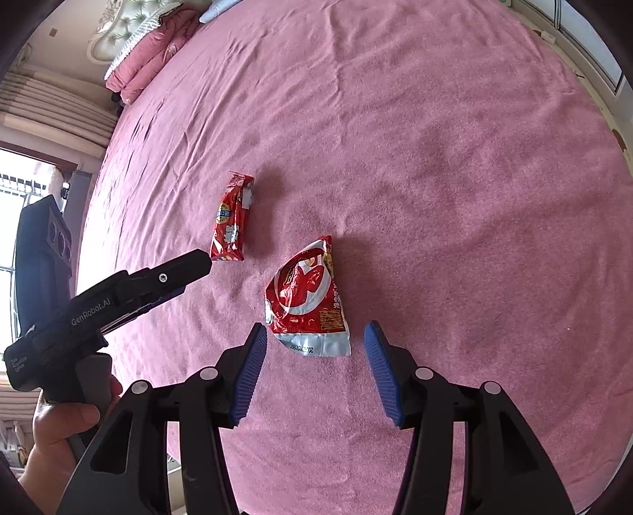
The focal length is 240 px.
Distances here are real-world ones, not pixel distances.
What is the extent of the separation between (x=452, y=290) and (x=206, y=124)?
44.3 cm

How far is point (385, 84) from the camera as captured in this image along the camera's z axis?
0.661 ft

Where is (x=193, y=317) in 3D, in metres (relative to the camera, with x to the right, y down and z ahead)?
(-0.161, 0.067, 0.287)

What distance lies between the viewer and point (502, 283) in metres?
0.14

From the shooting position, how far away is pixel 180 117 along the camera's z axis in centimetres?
42.0

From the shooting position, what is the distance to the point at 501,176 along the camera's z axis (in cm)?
14.6

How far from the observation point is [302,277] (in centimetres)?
18.6

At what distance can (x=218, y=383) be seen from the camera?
2.90 inches

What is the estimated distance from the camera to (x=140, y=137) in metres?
0.58

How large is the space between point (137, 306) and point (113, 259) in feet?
2.03

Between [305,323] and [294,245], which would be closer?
[305,323]

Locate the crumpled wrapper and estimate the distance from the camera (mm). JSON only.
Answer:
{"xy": [309, 301], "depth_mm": 177}

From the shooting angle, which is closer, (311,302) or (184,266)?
(184,266)

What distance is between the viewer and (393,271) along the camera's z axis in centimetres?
18.1

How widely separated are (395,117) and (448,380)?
0.24 metres

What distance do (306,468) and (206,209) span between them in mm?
341

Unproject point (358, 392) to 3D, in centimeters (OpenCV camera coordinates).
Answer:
(3.5, 10.4, 17.9)

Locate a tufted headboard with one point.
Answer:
(130, 11)

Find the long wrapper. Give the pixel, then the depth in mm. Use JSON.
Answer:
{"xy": [232, 218], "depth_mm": 252}

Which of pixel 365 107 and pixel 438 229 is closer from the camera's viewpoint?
pixel 438 229
